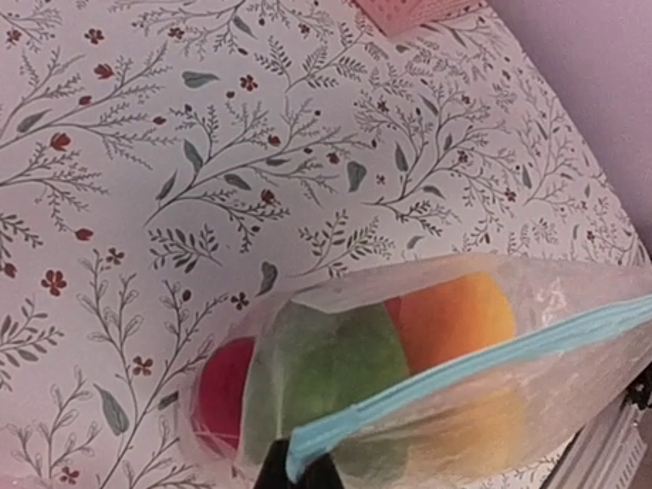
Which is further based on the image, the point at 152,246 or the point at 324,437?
the point at 152,246

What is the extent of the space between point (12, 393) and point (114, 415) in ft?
0.219

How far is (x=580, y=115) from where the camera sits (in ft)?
2.355

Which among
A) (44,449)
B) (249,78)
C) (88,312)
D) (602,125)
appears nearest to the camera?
(44,449)

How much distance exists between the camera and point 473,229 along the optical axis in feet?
1.552

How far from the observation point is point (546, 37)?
2.291 ft

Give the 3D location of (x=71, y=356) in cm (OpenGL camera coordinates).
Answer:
(-15.8, -7.2, -27.0)

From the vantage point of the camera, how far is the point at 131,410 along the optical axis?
27.7cm

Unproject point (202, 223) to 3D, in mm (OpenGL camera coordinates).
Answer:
(-89, 14, -342)

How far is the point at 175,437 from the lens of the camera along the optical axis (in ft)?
0.934

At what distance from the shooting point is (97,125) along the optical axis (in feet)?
1.072

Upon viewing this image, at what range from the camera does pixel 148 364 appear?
0.292 m

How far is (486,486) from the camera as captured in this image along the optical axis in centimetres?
37.8

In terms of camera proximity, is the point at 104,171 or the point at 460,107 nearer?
the point at 104,171

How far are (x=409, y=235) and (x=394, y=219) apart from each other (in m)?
0.020

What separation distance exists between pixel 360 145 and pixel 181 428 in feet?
0.942

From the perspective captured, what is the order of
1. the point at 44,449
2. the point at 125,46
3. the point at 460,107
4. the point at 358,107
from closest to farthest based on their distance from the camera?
the point at 44,449
the point at 125,46
the point at 358,107
the point at 460,107

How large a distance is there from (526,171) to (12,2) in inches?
22.83

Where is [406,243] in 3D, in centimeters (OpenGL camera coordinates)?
(7.2, 0.0, -42.5)

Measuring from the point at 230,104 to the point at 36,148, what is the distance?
0.164 metres

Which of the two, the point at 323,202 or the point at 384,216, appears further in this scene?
the point at 384,216

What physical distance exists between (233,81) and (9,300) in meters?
0.256

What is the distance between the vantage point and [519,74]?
2.090 ft
